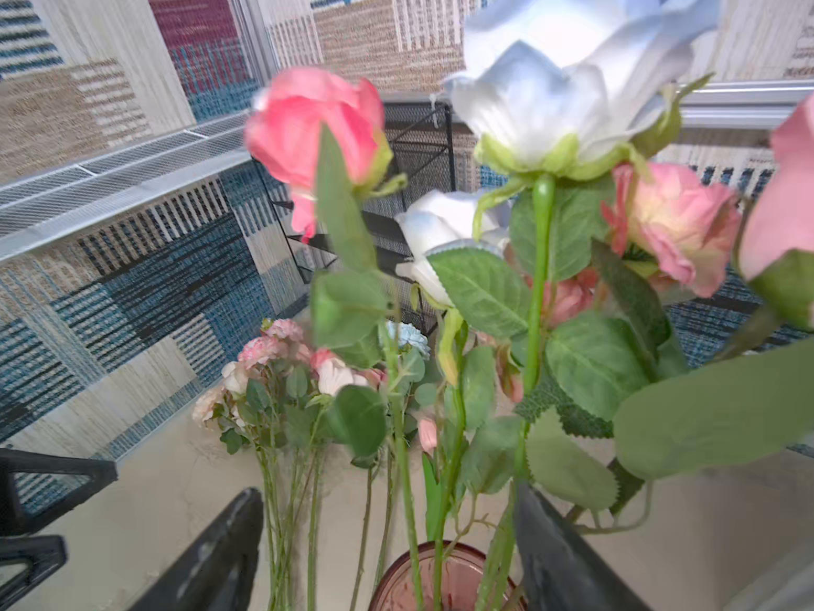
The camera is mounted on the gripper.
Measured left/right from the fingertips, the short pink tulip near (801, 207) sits 10.6 centimetres right.
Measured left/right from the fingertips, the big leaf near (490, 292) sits 4.5 centimetres right.
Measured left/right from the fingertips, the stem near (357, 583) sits 3.8 centimetres left.
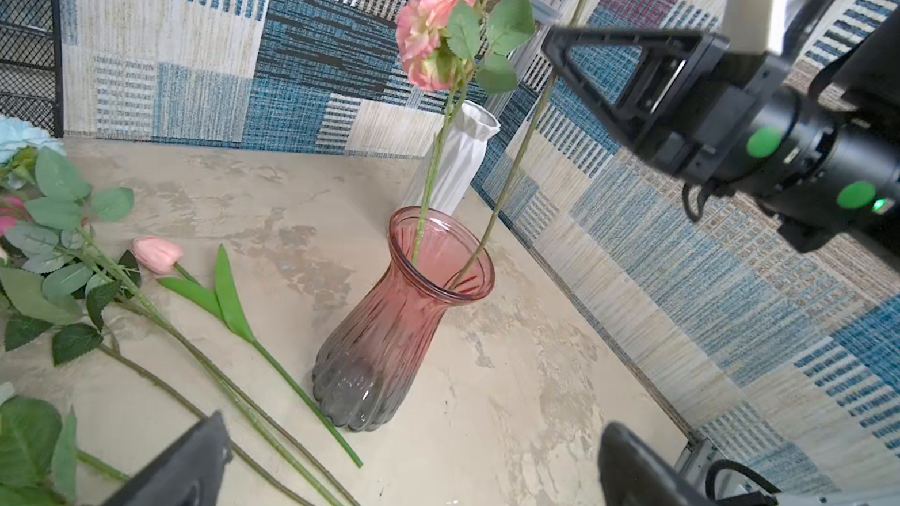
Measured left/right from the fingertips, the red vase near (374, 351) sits 3.8 centimetres left.
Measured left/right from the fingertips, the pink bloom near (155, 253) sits 27.3 centimetres left.
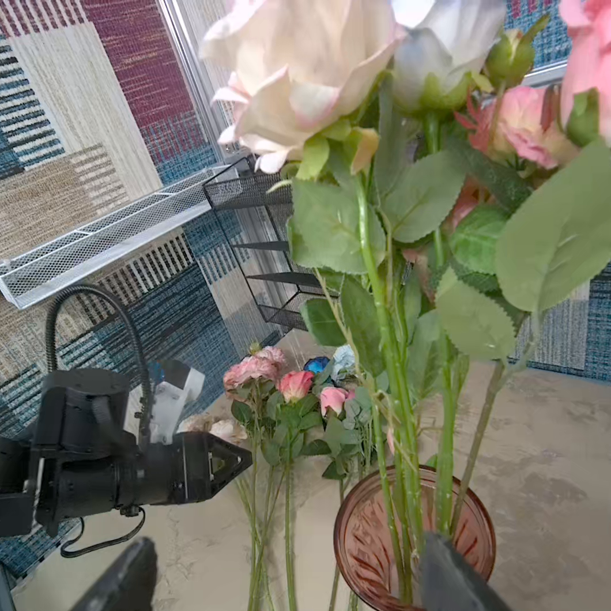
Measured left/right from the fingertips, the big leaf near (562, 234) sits 11.5 centimetres right.
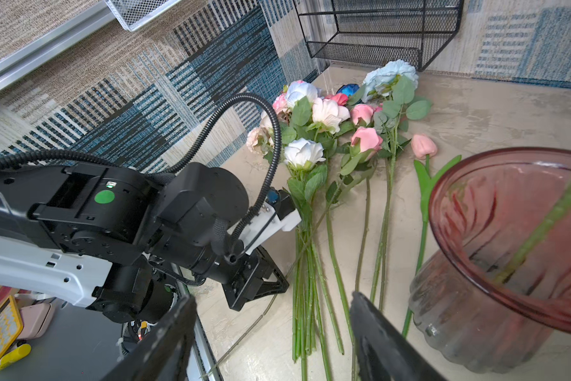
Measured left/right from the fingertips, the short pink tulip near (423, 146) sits 26.3 centimetres right.
